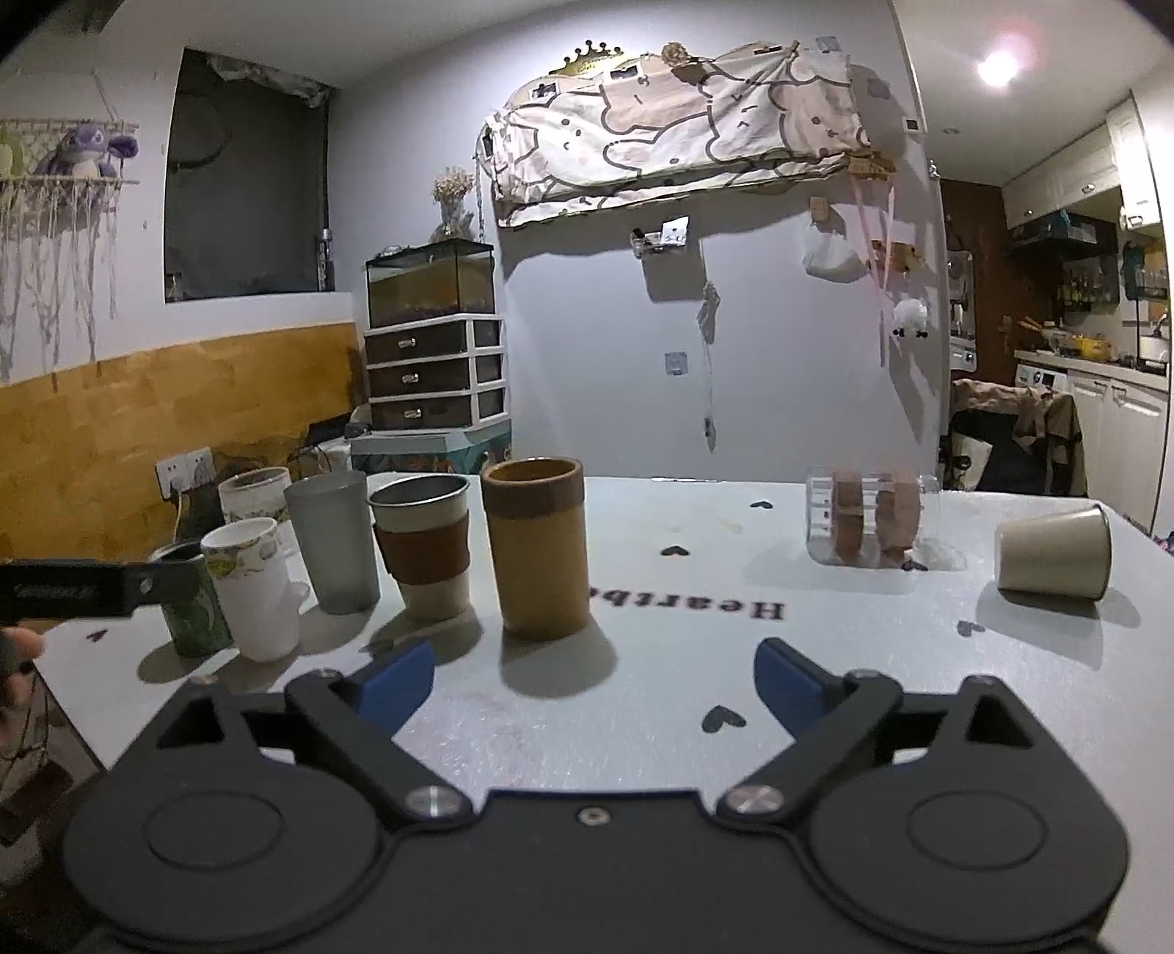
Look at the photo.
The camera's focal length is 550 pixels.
**Question:** width check, the brown cup at 540,547 vs 10 centimetres: is it wider
**Answer:** No.

**Question:** camera to the brown cup at 540,547 distance pls
(Unit: centimetres) Reply in plain English.
**Answer:** It's 36.7 centimetres away.

**Question:** distance camera the beige paper cup at 1054,552
(Unit: centimetres) Reply in plain English.
**Answer:** Looks like 32.8 centimetres.

